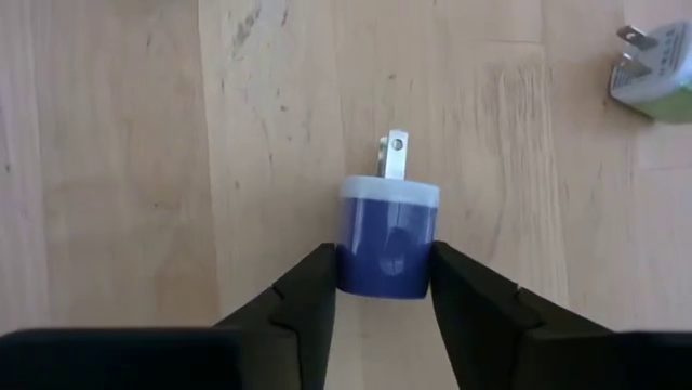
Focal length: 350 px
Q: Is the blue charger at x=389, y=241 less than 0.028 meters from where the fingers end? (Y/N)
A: Y
